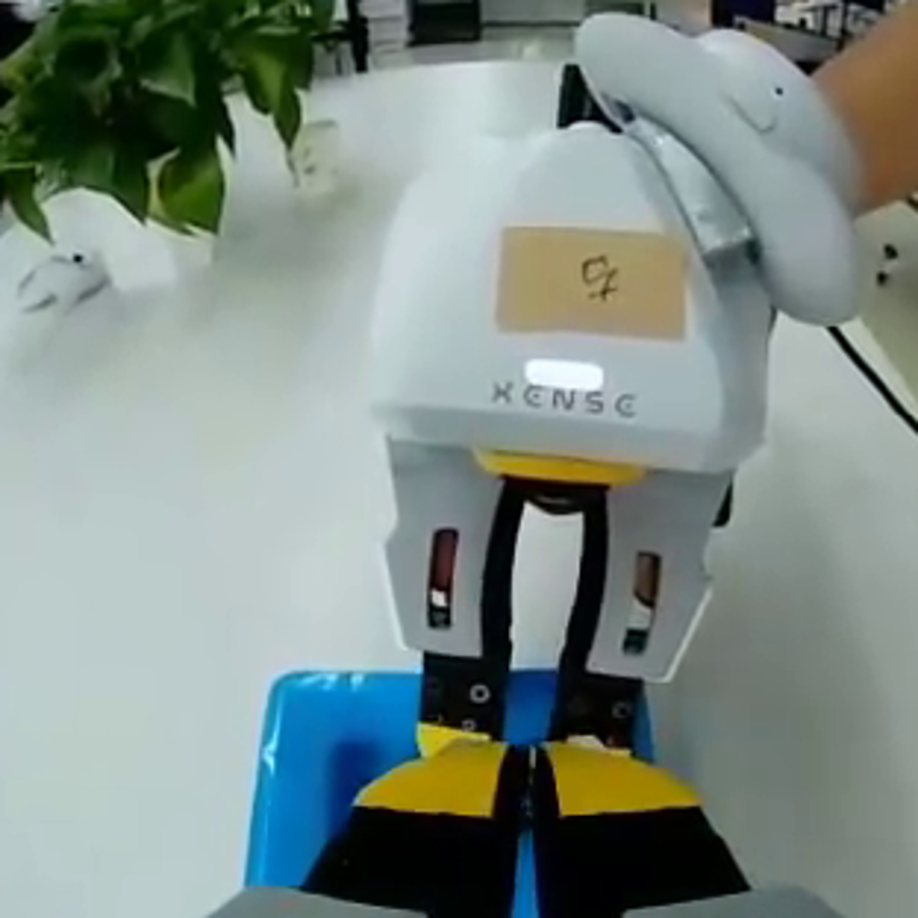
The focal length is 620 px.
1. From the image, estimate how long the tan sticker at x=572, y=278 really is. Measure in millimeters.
approx. 26 mm
